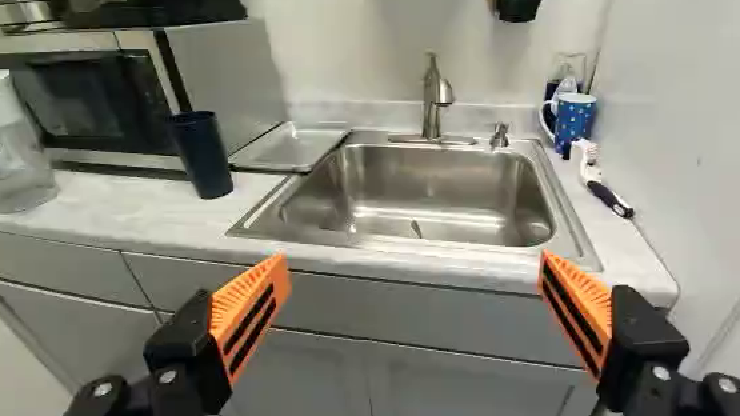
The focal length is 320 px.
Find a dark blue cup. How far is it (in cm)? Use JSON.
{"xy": [203, 155], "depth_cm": 61.0}
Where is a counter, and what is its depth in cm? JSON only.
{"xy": [119, 208], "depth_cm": 62.8}
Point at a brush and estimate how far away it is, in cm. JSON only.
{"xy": [596, 183], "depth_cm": 64.4}
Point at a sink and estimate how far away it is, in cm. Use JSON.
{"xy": [432, 155], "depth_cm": 89.1}
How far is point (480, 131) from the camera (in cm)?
96.7
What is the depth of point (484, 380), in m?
0.601
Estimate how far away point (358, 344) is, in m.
0.607
